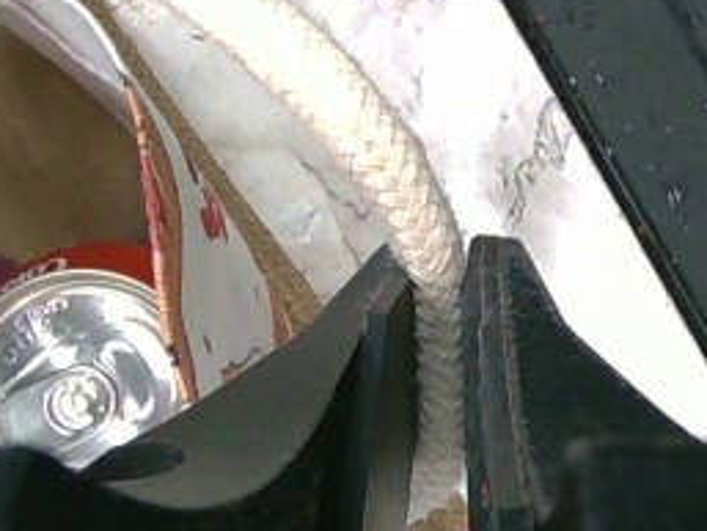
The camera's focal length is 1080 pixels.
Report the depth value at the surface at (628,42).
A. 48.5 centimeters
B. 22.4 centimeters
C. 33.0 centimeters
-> C.
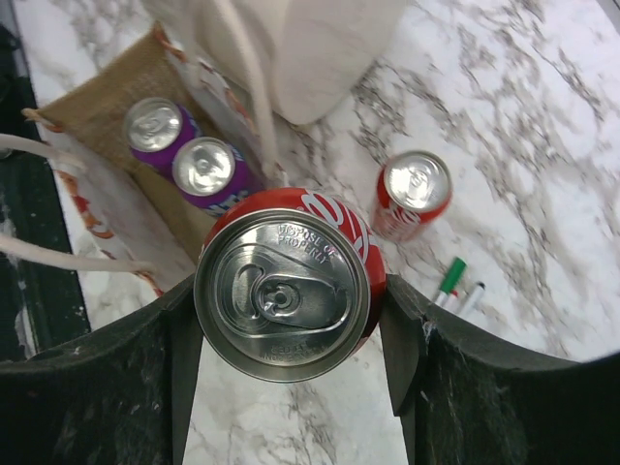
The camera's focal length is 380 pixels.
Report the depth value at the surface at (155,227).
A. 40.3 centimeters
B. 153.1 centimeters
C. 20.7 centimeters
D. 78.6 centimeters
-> A.
